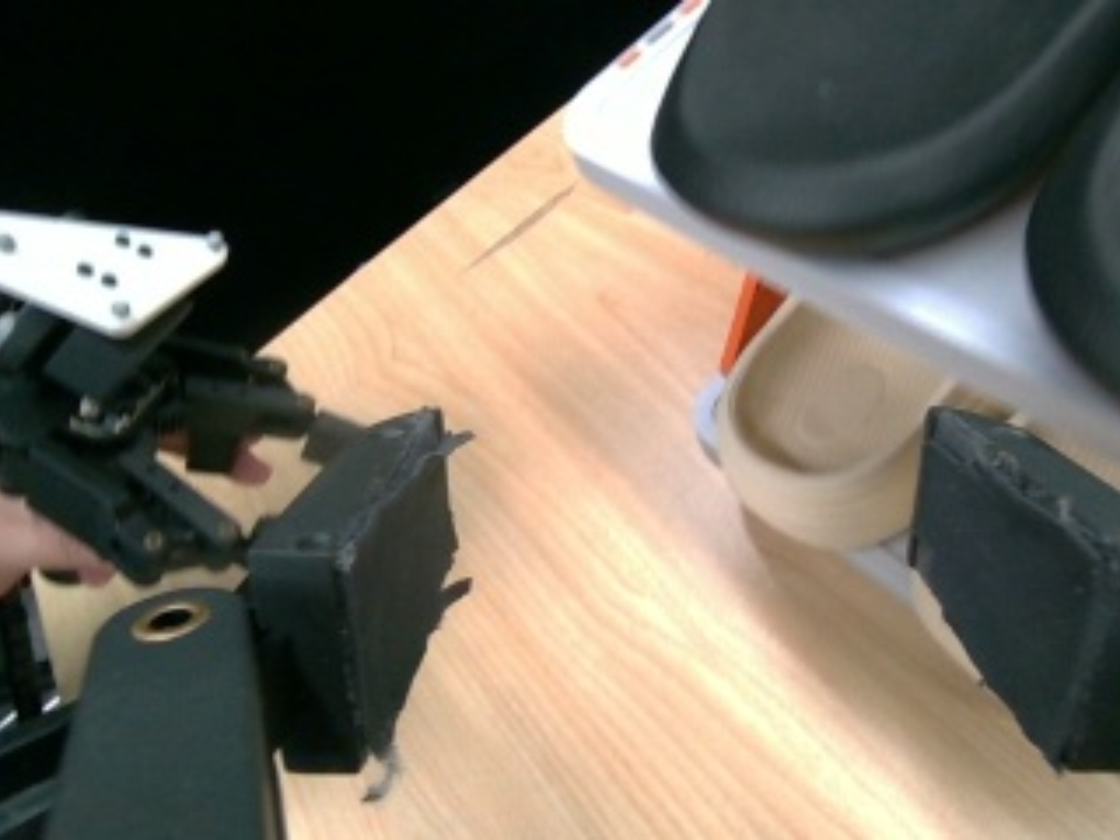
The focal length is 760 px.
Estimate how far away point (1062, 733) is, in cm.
7.3
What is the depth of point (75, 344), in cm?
24.3
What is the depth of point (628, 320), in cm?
40.4
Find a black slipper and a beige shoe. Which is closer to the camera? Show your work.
Black slipper: at (862, 113), depth ≈ 17.4 cm
Beige shoe: at (831, 393), depth ≈ 29.3 cm
Comparison: 17.4 < 29.3
Closer: black slipper
